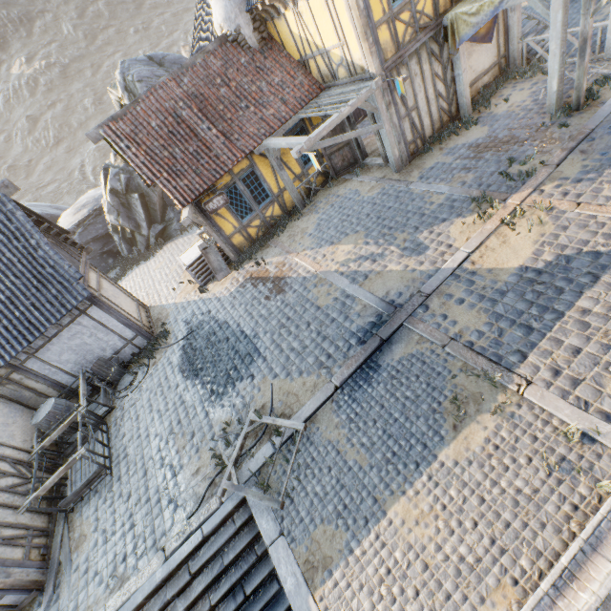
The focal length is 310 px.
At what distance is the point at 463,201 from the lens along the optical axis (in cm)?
821

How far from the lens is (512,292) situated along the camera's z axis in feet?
19.6

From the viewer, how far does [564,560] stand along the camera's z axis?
3541 millimetres

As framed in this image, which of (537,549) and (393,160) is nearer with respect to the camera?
(537,549)

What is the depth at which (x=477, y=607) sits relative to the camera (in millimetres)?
3705

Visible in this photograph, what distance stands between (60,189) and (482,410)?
56.2 meters

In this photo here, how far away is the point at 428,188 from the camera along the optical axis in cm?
930

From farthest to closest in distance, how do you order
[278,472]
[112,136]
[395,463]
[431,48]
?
[112,136], [431,48], [278,472], [395,463]

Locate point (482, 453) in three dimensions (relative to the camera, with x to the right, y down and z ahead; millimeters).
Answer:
(2679, 2246, 4621)

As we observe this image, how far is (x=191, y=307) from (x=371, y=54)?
994 cm

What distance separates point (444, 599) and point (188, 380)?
24.6 ft

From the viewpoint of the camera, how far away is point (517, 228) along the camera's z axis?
684 centimetres

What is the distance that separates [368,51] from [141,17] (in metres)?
98.8

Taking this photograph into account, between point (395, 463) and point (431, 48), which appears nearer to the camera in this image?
point (395, 463)

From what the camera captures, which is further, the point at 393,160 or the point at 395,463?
the point at 393,160

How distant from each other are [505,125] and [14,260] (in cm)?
1515

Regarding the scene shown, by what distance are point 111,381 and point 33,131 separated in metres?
71.4

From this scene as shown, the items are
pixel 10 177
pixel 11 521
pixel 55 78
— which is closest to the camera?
pixel 11 521

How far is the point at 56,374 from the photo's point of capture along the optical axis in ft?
33.4

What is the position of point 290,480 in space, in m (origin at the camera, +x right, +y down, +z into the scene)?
(-0.28, 3.30, 5.76)

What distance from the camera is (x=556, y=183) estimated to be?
711 centimetres

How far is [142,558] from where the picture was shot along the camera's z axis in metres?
6.18

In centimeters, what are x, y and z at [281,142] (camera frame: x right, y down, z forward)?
(-75, -499, 937)
